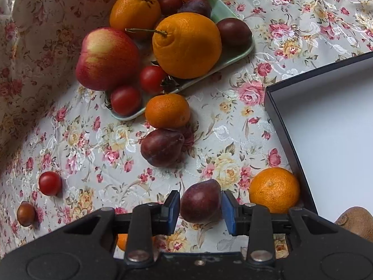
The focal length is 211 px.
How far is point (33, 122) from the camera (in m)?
0.274
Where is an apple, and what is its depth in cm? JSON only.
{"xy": [106, 58], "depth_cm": 17.5}
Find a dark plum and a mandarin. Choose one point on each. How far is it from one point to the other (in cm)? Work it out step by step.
Dark plum: pixel (200, 200), depth ≈ 15.9 cm
Mandarin: pixel (275, 190), depth ≈ 14.5 cm
Gap in the image plane ≈ 5.5 cm
Depth gap = 15.9 − 14.5 = 1.4 cm
Distance = √(gap in the image plane² + depth gap²) = √(5.5² + 1.4²) = 5.7 cm
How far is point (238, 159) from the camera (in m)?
0.188
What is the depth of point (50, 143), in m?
0.248
